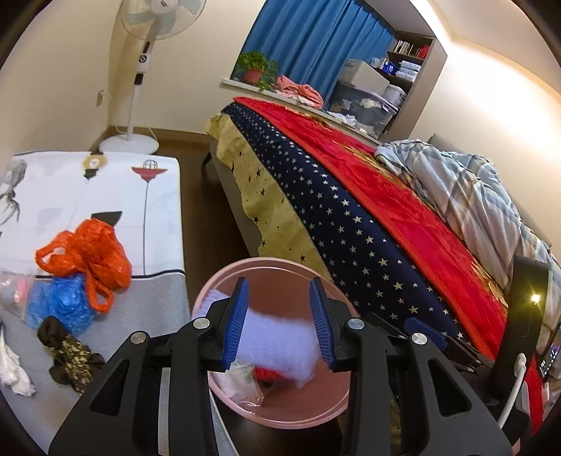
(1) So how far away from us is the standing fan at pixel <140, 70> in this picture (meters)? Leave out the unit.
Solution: 0.726
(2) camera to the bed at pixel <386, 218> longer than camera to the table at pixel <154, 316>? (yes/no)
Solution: yes
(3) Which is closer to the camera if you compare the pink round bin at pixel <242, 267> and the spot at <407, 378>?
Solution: spot at <407, 378>
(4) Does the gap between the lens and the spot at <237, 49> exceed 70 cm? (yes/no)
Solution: yes
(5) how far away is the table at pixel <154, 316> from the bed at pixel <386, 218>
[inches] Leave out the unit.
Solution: 13.7
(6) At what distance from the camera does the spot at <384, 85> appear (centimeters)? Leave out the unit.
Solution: 190.4
